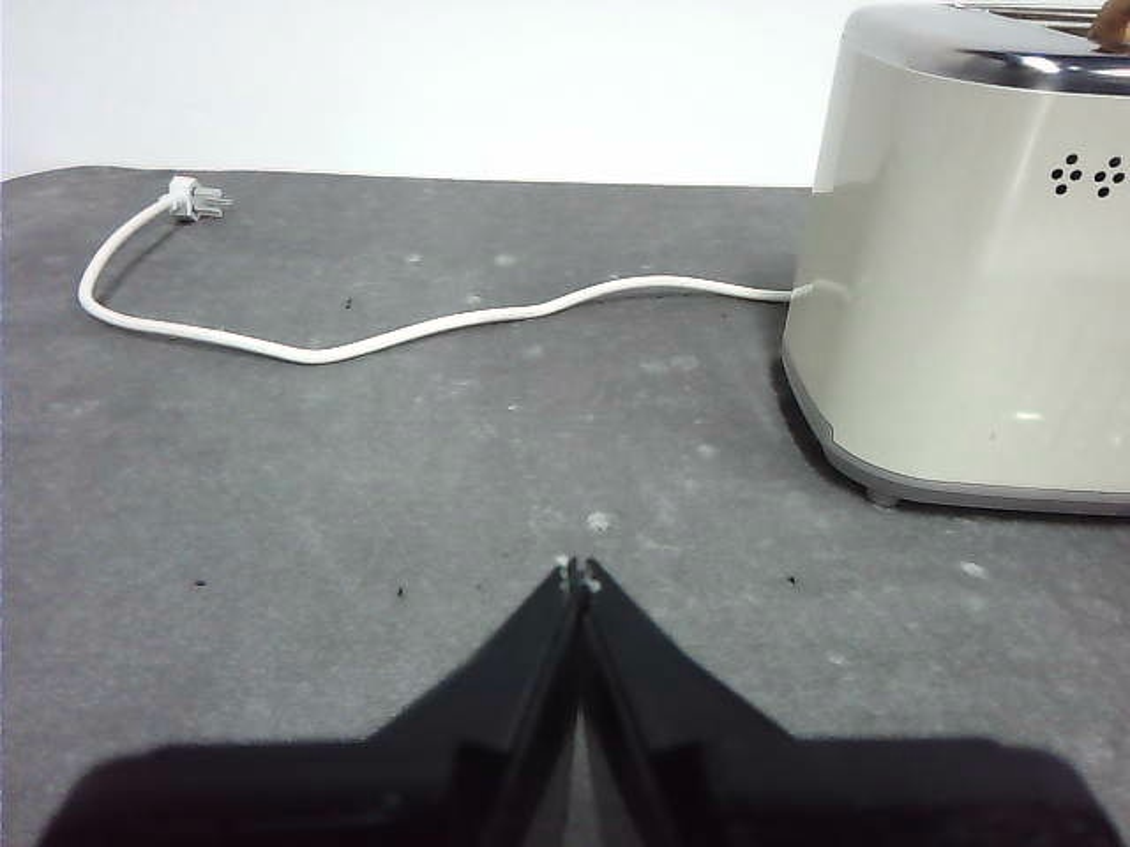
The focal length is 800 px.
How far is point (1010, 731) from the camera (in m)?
0.250
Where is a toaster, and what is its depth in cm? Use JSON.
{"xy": [956, 352], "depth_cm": 29.2}
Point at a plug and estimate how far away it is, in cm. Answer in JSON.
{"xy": [198, 202], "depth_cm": 60.8}
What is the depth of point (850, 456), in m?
0.338
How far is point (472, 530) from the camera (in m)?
0.321
